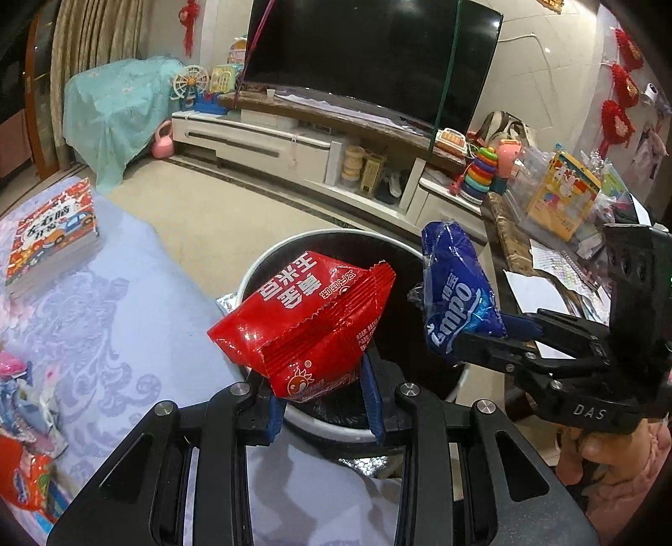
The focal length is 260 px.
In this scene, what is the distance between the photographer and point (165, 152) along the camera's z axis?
4.500 feet

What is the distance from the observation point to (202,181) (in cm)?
127.0

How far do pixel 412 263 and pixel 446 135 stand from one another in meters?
0.920

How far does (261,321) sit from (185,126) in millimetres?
1721

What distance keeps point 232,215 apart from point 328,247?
96.3 cm

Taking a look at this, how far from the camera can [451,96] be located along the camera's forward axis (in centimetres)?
77.9

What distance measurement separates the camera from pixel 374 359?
0.095 meters

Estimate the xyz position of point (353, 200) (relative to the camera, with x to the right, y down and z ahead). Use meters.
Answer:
(0.133, -0.337, 1.124)

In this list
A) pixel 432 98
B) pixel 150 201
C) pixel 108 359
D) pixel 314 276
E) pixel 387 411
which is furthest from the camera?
pixel 150 201

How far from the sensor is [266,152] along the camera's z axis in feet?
3.793

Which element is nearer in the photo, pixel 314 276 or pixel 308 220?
pixel 314 276

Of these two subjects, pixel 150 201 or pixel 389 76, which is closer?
pixel 389 76

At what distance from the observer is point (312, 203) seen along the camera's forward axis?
48.04 inches

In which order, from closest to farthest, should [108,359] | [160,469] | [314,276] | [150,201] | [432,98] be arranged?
[160,469] < [314,276] < [108,359] < [432,98] < [150,201]

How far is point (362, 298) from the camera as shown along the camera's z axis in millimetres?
100

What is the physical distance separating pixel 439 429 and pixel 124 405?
0.197 meters

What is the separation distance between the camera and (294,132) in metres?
1.086

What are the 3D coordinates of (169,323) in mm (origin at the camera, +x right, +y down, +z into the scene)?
(-126, 39, 182)

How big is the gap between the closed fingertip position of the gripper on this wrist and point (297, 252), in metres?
0.134

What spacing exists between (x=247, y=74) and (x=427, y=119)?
37.56 inches

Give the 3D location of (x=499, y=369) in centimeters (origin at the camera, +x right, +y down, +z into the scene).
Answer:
(9.3, 5.0, 10.7)

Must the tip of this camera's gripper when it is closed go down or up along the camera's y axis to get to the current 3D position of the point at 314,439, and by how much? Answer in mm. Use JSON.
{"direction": "down", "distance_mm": 76}

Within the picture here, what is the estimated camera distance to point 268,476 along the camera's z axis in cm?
12.5

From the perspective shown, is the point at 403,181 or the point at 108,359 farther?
the point at 403,181

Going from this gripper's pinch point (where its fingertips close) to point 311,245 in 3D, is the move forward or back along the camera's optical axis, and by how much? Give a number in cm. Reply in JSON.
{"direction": "forward", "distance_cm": 12.5}

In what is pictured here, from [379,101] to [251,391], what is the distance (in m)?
1.230

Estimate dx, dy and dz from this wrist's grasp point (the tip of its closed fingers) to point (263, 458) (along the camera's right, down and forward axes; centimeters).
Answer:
(-3.8, 8.3, 0.3)
